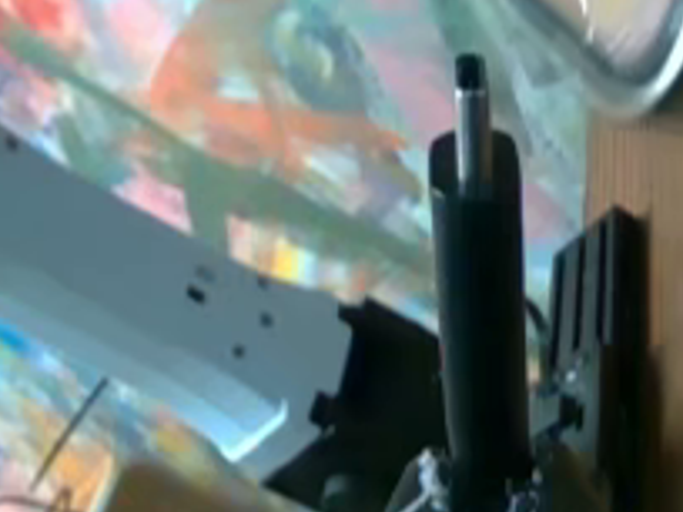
1. Please report the distance between the lens and the surface at x=534, y=118. (in centimeters) Just the number.
106.2
2. please estimate depth for the surface at x=594, y=209
(in centimeters) Just the number.
70.2
3. At what distance from the camera does the surface at x=165, y=510 appear (centimeters)? Just the number.
171.9
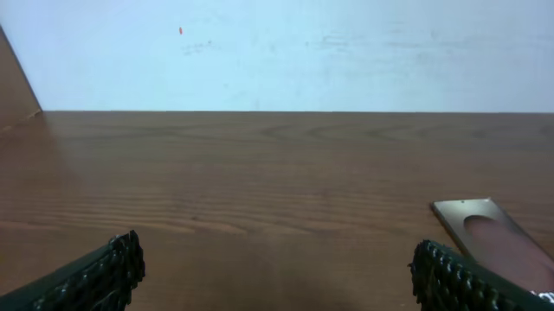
4. Please report the distance between the lens and the surface at x=490, y=297. (in centimeters) Just the number.
6.5
5. please estimate depth for the surface at x=359, y=60
(in centimeters) Just the number.
54.1
6. At what distance from the camera does the surface at x=131, y=136 appear (centimeters)? Just the number.
51.8
